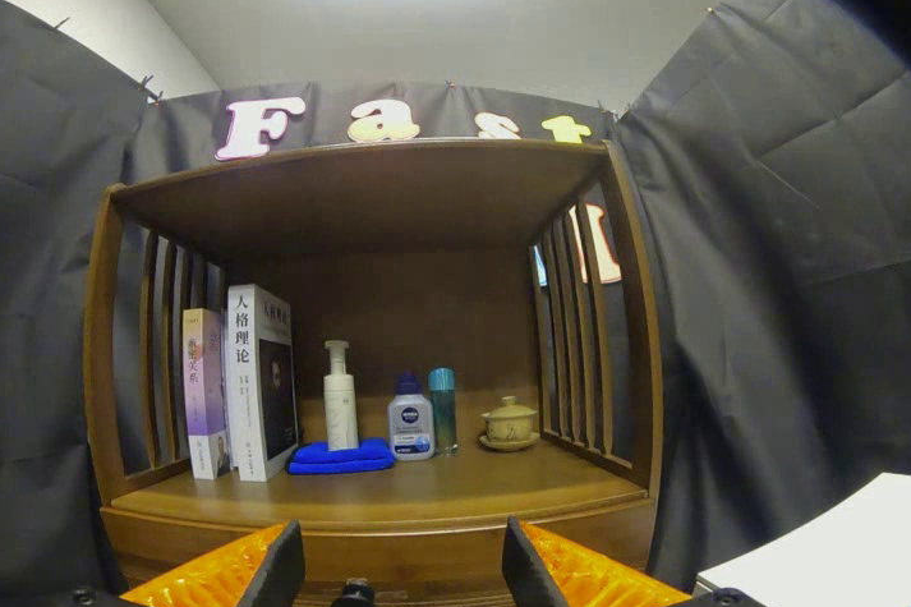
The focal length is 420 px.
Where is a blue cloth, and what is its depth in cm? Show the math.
Position in the image: (316, 461)
Endpoints: (292, 460), (390, 453)
Size in pixels = sqrt((390 - 292)**2 + (460 - 453)**2) = 98 px
Actual size ~ 12.5 cm
Depth = focal length * actual size / size in pixels = 420 * 12.5 / 98 = 53.6 cm
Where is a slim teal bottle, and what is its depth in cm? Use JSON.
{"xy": [440, 381], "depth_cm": 57.5}
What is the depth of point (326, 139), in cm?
116.5
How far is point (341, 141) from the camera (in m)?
1.175
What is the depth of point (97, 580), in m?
0.595
